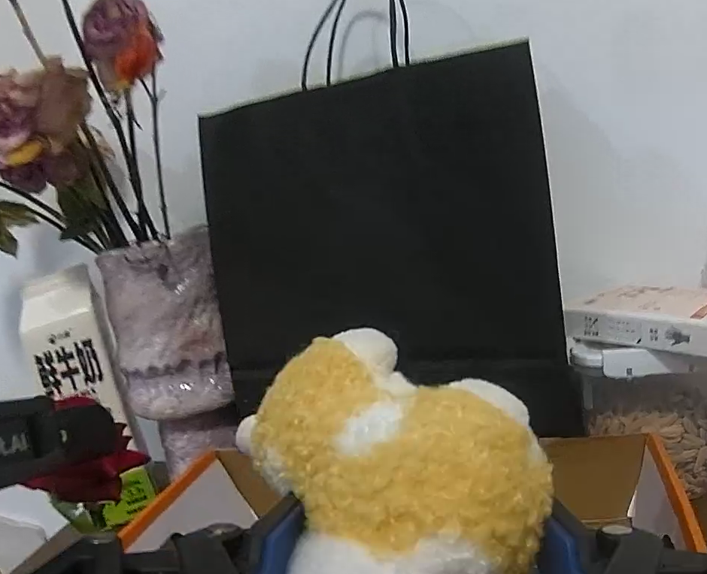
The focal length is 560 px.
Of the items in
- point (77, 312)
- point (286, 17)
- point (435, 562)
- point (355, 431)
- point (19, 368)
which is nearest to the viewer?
point (435, 562)

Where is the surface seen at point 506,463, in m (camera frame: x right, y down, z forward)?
(0.031, 0.036, 0.108)

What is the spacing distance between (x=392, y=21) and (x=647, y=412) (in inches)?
14.49

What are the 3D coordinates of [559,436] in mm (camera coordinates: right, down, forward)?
(137, 98, 346)

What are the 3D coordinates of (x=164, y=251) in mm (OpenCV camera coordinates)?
(-149, -31, 423)

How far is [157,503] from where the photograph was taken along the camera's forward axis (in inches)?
13.56

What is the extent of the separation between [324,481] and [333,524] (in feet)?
0.038

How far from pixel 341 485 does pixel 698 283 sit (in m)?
0.412

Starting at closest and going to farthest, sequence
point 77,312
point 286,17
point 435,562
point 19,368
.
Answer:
point 435,562, point 77,312, point 286,17, point 19,368

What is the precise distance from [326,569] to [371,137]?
0.993ft

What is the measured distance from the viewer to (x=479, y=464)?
0.107 metres

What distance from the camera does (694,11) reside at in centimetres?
35.9

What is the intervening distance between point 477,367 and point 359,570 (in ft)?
0.892

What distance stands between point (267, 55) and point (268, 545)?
479mm

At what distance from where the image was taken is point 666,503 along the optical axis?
26.1 centimetres

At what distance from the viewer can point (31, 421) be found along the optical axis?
0.389 feet

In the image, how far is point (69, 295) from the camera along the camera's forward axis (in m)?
0.451

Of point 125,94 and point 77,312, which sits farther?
point 77,312

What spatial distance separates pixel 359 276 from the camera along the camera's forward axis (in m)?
0.381

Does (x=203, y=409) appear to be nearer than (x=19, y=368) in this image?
Yes

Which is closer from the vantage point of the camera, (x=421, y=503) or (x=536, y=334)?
(x=421, y=503)

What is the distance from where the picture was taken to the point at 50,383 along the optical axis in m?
0.432

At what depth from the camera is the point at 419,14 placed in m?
0.439
